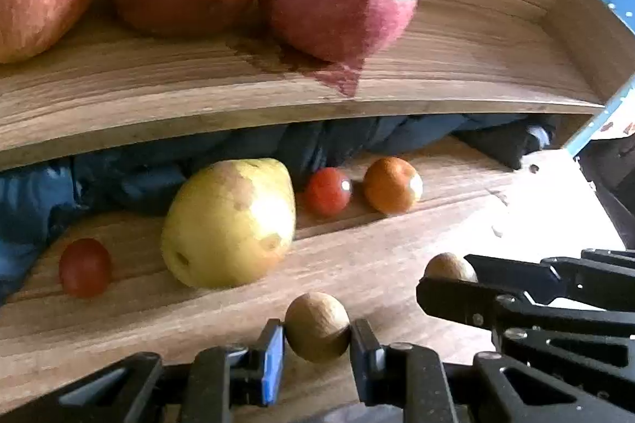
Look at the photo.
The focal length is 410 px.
1. Can you confirm whether the yellow-green pear seen at (231, 223) is narrower than 0.9 inches?
(A) No
(B) Yes
A
2. i need to know: does the small orange seen at (391, 185) go farther from the camera or closer to the camera when it's moved to the yellow-green pear seen at (231, 223)?
(A) closer
(B) farther
A
3. Given the location of the small round brown fruit seen at (317, 327), what camera-frame translation (left/right, up/down, forward/back) would bring the small orange seen at (391, 185) to it?
(A) left by 1.5 inches, then down by 2.3 inches, then back by 2.8 inches
(B) left by 1.5 inches, then up by 2.3 inches, then back by 2.8 inches
(C) right by 1.5 inches, then down by 2.3 inches, then back by 2.8 inches
(D) right by 1.5 inches, then up by 2.3 inches, then back by 2.8 inches
A
4. Toward which side of the frame must the small orange seen at (391, 185) be moved to get to the yellow-green pear seen at (231, 223)? Select left or right.
(A) left
(B) right
A
